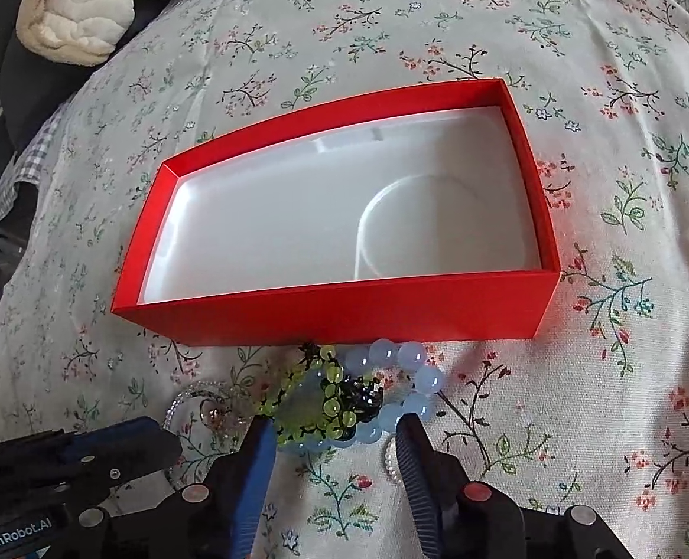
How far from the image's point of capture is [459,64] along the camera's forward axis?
201mm

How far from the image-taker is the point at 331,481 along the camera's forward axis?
0.451ft

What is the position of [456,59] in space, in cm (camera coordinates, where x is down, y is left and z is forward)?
(-15.0, -7.3, 20.3)

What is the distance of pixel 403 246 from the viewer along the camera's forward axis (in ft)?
0.44

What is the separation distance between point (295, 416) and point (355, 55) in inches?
9.64

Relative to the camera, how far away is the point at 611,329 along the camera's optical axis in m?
0.12

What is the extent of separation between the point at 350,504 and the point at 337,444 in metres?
0.03

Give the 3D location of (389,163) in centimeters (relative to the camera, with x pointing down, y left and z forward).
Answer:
(-5.0, -1.9, 14.9)

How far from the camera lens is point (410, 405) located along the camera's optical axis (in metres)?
0.14

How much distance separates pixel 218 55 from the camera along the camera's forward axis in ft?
1.00

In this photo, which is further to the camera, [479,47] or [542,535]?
[479,47]

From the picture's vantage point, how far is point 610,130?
15.3cm

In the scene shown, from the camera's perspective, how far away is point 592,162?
0.494ft

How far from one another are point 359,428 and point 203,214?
0.13 metres

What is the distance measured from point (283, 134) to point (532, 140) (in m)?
0.13

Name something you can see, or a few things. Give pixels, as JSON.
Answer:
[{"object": "small pearl ring", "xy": [391, 457]}, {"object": "blue bead bracelet", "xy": [419, 381]}, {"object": "green bead bracelet", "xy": [318, 407]}]

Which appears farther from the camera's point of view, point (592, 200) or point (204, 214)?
point (204, 214)

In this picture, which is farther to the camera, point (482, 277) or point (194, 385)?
point (194, 385)
